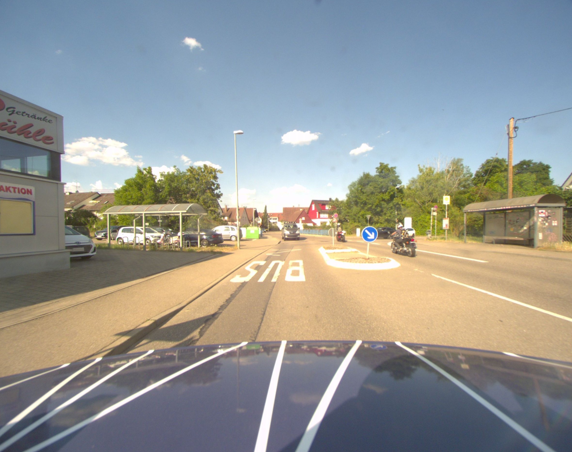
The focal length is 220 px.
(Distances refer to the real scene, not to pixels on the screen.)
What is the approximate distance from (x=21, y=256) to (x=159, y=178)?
34618mm

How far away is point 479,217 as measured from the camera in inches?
676

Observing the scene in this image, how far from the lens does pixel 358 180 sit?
40.1 m

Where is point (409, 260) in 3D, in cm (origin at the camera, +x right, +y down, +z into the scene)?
(574, 160, 1032)

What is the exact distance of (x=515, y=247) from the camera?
1346 centimetres

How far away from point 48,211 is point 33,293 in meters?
2.64

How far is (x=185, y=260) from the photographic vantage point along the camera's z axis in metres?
10.5

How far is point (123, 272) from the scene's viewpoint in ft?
24.8

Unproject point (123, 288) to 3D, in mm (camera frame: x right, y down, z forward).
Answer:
(-4421, 1699, 5958)

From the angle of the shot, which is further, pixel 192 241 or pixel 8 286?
pixel 192 241

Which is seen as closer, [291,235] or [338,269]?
[338,269]

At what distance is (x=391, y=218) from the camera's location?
1459 inches

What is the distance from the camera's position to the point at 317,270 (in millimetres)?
8477

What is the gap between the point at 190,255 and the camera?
1244 cm

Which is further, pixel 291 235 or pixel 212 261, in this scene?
pixel 291 235

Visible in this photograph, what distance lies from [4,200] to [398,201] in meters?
39.8

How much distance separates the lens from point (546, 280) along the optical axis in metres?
6.31

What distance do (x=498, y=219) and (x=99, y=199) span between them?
246 ft

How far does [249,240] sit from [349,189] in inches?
895

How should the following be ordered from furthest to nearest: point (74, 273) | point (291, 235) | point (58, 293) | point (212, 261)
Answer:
point (291, 235), point (212, 261), point (74, 273), point (58, 293)

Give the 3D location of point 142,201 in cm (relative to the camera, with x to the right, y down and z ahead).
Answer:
(-2068, -352, 3185)

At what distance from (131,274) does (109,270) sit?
1.05 metres

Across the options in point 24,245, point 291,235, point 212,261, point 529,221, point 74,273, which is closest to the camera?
point 24,245
